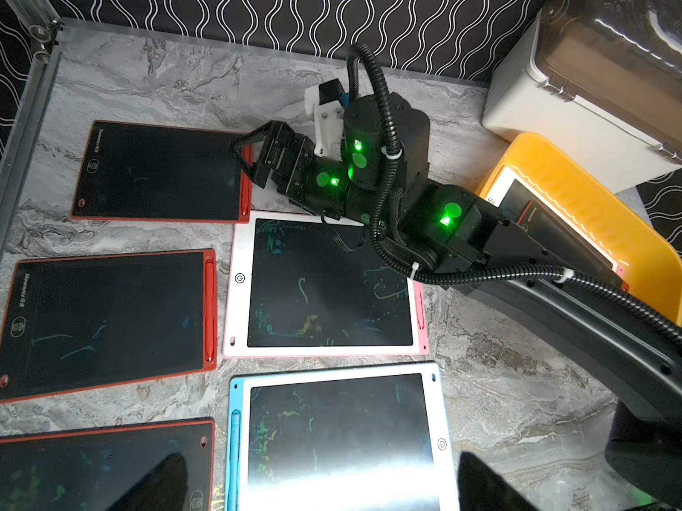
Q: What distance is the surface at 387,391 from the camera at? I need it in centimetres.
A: I'd say 39.8 cm.
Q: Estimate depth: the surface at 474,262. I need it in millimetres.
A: Around 257 mm.
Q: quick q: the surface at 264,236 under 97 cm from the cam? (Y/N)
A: Y.
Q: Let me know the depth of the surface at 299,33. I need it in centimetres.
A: 50.8 cm, roughly.
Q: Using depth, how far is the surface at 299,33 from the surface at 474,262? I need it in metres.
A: That's roughly 0.500 m.
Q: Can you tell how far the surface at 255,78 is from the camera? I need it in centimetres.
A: Around 49.2 cm.
